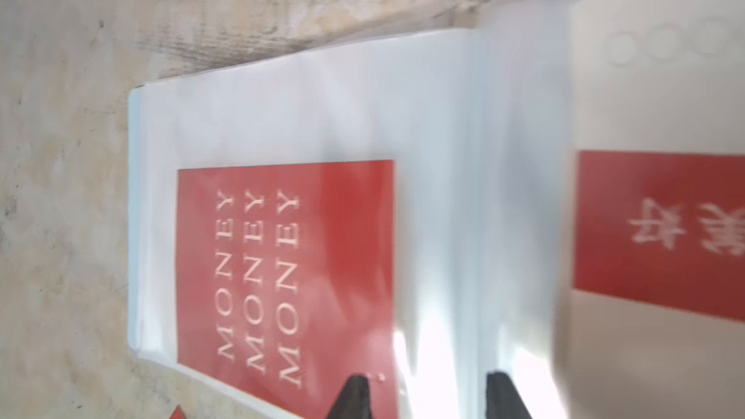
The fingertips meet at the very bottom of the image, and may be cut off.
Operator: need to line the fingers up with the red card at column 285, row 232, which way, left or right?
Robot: Left.
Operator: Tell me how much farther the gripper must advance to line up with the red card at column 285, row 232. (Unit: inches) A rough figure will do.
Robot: 3 in.
